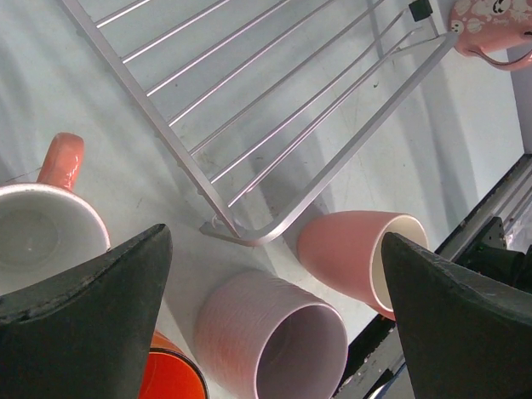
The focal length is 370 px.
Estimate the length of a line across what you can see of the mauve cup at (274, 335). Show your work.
Actual size ≈ 12.2 cm
Opposite edges: (195, 335), (346, 335)
Size in the image = 346 - 195 = 151 px
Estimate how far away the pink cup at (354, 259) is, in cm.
32.0
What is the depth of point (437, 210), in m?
0.521
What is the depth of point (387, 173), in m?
0.450
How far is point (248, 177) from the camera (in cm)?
33.2
